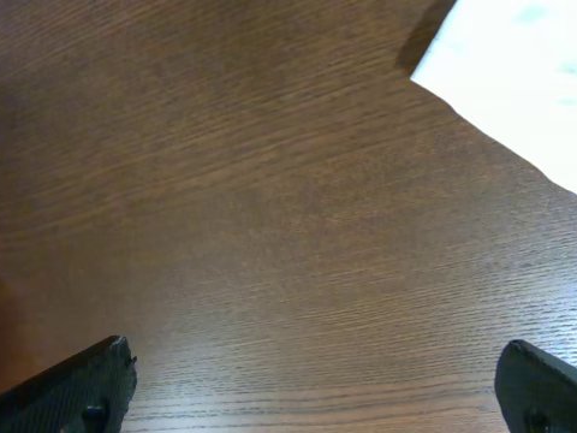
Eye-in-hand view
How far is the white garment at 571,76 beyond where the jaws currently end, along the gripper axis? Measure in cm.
11.1 cm
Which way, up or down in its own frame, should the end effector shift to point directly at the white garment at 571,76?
up
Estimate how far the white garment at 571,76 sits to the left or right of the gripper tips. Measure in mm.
right: 113 mm
